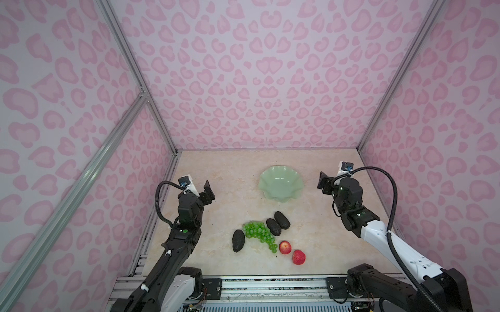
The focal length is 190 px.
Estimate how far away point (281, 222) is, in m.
0.886
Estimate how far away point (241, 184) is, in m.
1.068
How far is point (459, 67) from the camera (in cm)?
66.2
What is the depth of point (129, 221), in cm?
86.8
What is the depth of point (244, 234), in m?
0.859
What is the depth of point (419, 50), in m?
0.798
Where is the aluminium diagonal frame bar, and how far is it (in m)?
(61, 214), 0.529 m
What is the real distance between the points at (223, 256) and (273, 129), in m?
0.729
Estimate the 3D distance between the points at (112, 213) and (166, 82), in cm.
62.5
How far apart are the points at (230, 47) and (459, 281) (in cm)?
101.4
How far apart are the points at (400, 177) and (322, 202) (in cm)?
38.6
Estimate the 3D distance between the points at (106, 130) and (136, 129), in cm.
18.3
